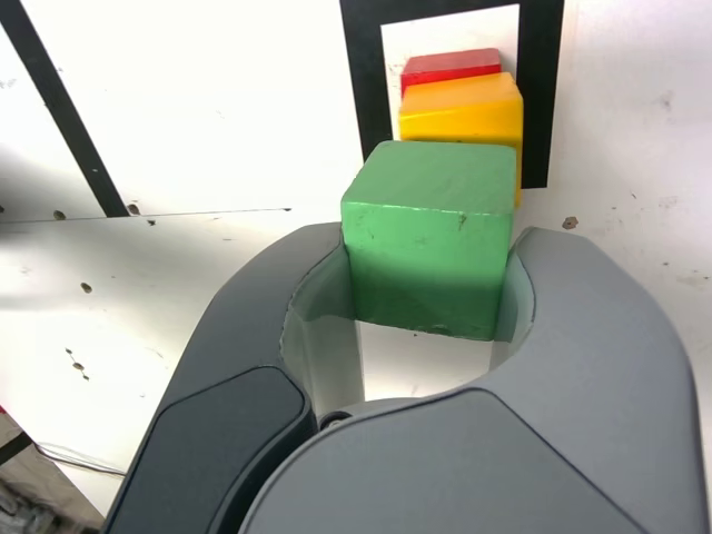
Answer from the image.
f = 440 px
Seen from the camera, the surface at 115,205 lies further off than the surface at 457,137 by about 15.0 cm.
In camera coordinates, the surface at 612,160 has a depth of 21.7 cm.
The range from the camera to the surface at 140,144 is 26.4 cm.
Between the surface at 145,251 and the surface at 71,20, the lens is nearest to the surface at 71,20.
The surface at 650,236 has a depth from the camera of 23.5 cm.
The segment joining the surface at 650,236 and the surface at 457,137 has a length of 15.8 cm.
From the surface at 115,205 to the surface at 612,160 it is 30.5 cm.
